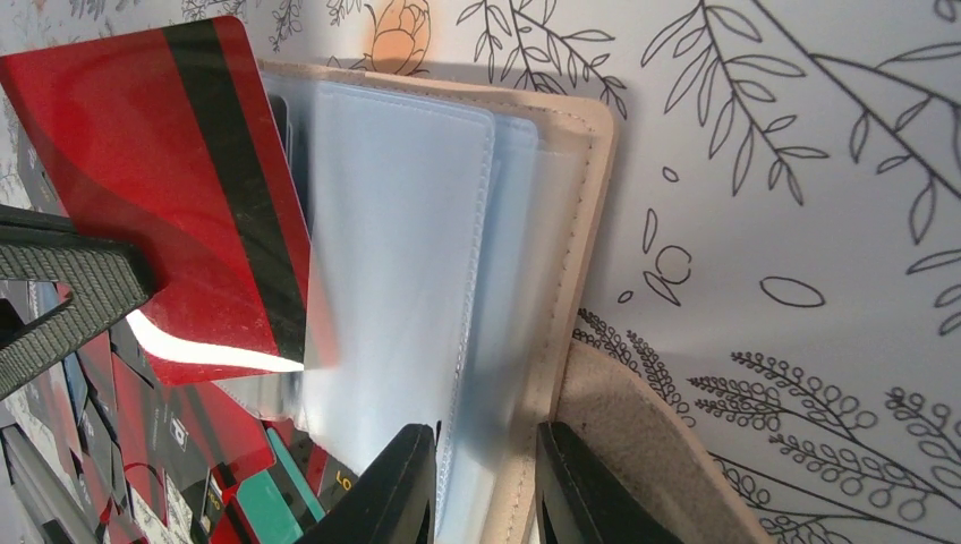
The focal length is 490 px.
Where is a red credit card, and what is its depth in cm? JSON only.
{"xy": [142, 107], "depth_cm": 10.7}
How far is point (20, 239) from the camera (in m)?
0.11
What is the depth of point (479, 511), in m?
0.10
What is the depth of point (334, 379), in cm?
12.5
